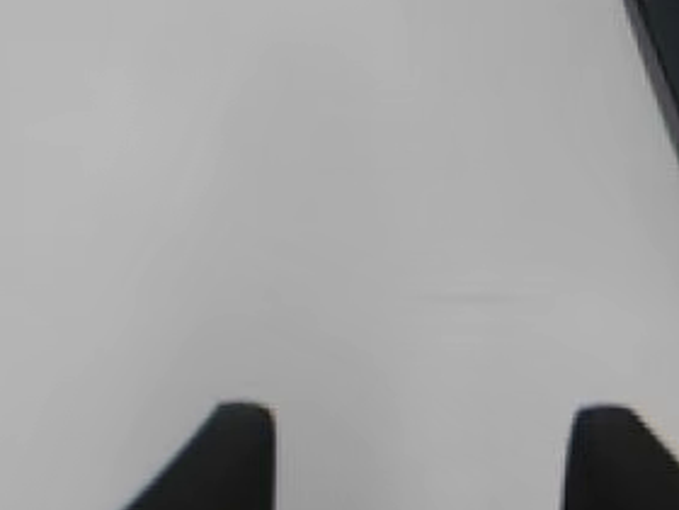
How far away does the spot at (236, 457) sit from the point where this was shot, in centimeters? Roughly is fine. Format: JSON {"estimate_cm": 10}
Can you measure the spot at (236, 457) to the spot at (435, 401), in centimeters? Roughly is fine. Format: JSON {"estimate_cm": 23}
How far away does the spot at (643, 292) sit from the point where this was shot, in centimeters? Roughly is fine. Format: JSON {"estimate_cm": 35}
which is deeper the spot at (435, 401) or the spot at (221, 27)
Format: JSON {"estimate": "spot at (221, 27)"}
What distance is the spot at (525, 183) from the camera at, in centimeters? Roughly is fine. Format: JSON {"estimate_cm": 37}
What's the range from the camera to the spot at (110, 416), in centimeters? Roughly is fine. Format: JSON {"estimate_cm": 33}
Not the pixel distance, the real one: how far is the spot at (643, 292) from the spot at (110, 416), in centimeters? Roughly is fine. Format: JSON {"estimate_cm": 16}
